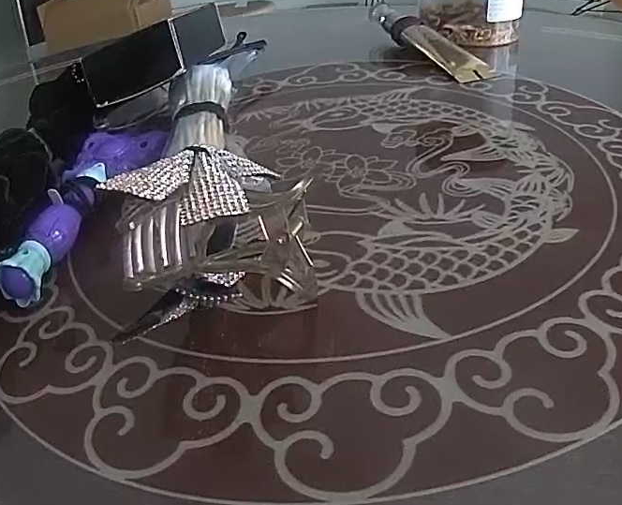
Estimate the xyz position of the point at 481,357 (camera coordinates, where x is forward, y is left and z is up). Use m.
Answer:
(0.168, -0.051, -0.032)

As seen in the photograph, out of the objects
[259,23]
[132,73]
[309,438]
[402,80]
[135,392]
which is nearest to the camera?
[309,438]

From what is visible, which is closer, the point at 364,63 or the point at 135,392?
the point at 135,392

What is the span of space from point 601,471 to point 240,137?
0.835 ft

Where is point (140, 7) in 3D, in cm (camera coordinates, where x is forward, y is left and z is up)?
(257.0, 88.0, 120.5)

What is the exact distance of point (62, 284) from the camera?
0.772 ft

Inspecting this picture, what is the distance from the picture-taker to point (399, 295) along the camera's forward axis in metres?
0.20

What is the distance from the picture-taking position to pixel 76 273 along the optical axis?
0.24 meters

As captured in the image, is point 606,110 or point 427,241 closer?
point 427,241

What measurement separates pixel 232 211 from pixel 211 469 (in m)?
0.07

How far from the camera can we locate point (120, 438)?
0.541 feet

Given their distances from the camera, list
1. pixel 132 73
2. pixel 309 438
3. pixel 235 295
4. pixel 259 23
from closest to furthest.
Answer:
pixel 309 438 < pixel 235 295 < pixel 132 73 < pixel 259 23

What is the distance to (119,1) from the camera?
2520mm

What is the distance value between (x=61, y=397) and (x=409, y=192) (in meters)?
0.16

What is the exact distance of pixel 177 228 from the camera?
17.3 cm

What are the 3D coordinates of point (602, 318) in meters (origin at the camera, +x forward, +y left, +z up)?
(0.174, -0.096, -0.020)

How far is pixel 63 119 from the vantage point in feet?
1.03

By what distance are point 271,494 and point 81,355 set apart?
96 millimetres

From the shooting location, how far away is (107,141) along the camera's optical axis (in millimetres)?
296

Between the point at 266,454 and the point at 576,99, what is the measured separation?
291 millimetres

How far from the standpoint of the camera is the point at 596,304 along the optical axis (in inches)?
7.09

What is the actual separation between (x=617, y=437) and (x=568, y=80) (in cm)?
29.1

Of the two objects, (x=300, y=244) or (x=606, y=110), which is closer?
(x=300, y=244)
